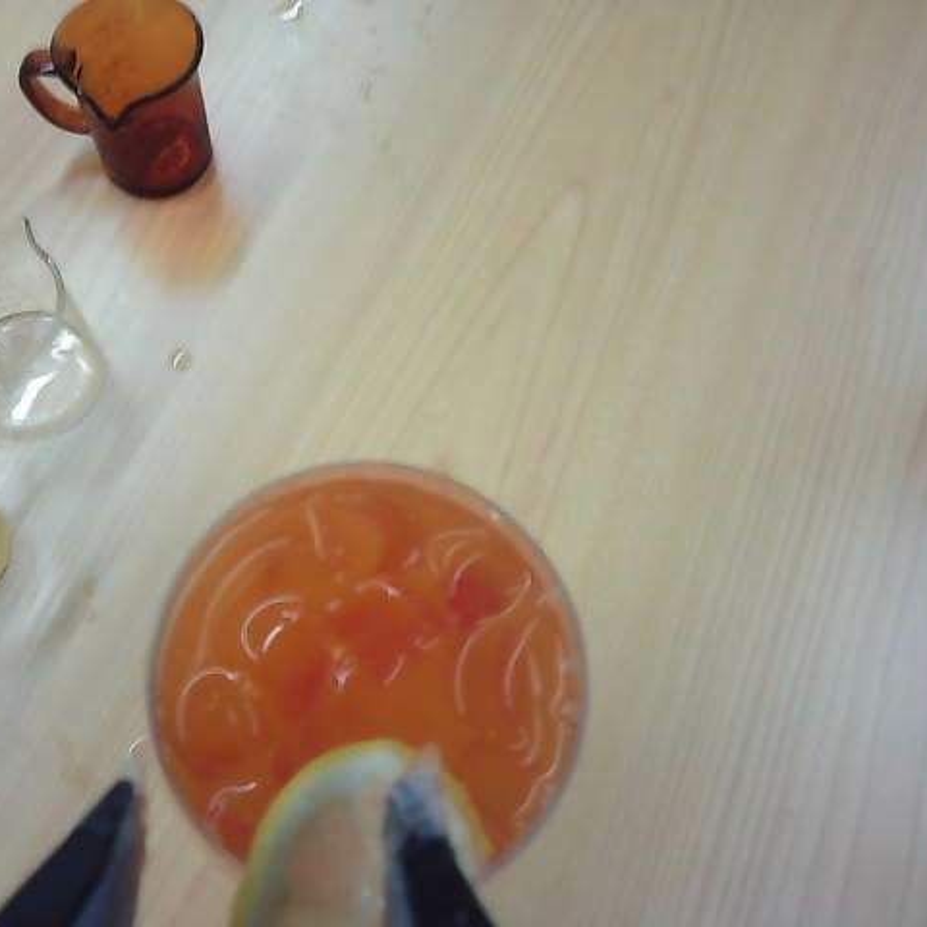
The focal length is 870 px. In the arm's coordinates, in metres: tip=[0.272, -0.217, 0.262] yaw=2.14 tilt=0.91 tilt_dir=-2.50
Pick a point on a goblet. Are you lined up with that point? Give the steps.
Goblet: pixel (371, 636)
Spot straight below the gripper: (274, 819)
Error right in the image ≈ 0.009 m
Error up in the image ≈ 0.031 m
Image right, in the arm's axes = (cos(yaw), sin(yaw)) = (cos(2.14), sin(2.14)) = (-0.539, 0.842)
Image up, in the arm's axes = (-sin(yaw), cos(yaw)) = (-0.842, -0.539)
Move = error right * image right + error up * image up = 0.009 * (-0.539, 0.842) + 0.031 * (-0.842, -0.539) = (-0.031, -0.009) m
New position = tip + move = (0.272, -0.217) + (-0.031, -0.009) = (0.241, -0.226) m
Distance to move = sqrt((-0.031)^2 + (-0.009)^2) = 0.032 m
Lined up (within 0.02 m)? 0.032 >= 0.02, so no
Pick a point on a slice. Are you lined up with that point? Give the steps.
Slice: pixel (302, 850)
Spot straight below the gripper: (274, 819)
Error right in the image ≈ 0.004 m
Error up in the image ≈ -0.004 m
Image right, in the arm's axes = (cos(yaw), sin(yaw)) = (cos(2.14), sin(2.14)) = (-0.539, 0.842)
Image up, in the arm's axes = (-sin(yaw), cos(yaw)) = (-0.842, -0.539)
Move = error right * image right + error up * image up = 0.004 * (-0.539, 0.842) + (-0.004) * (-0.842, -0.539) = (0.001, 0.006) m
New position = tip + move = (0.272, -0.217) + (0.001, 0.006) = (0.273, -0.211) m
Distance to move = sqrt(0.001^2 + 0.006^2) = 0.006 m
Lined up (within 0.02 m)? 0.006 < 0.02, so yes
